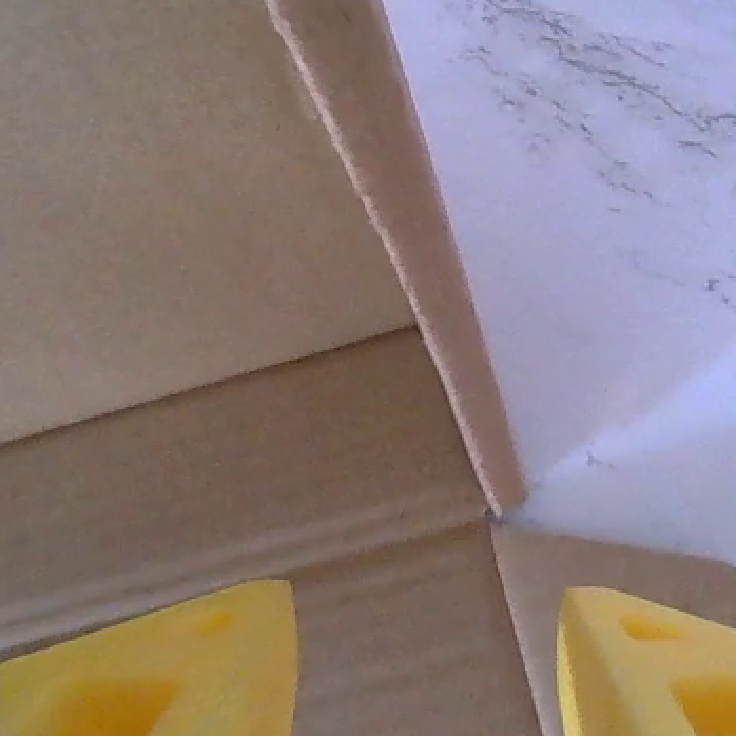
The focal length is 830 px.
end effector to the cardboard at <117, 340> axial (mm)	82
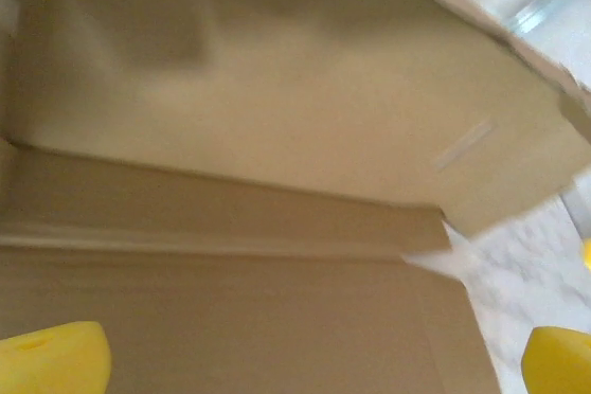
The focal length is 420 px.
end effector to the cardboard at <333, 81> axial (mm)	147
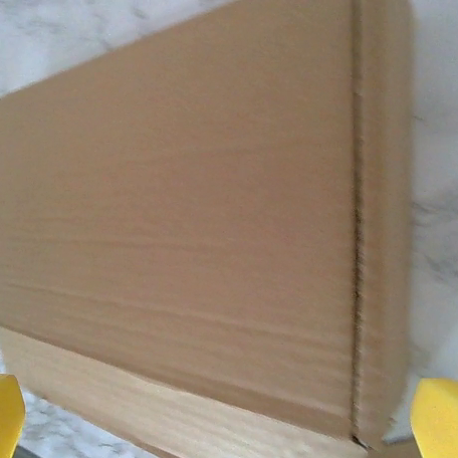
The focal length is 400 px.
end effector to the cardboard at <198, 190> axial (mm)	88
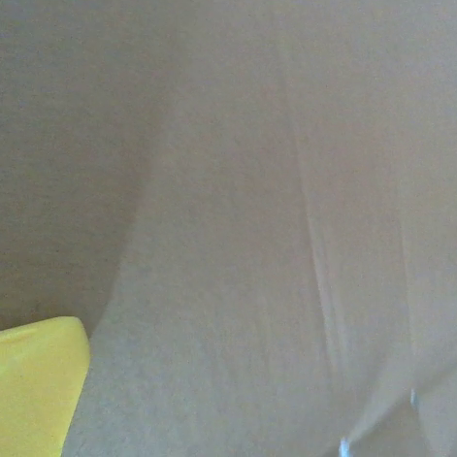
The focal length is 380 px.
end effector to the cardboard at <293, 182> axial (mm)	52
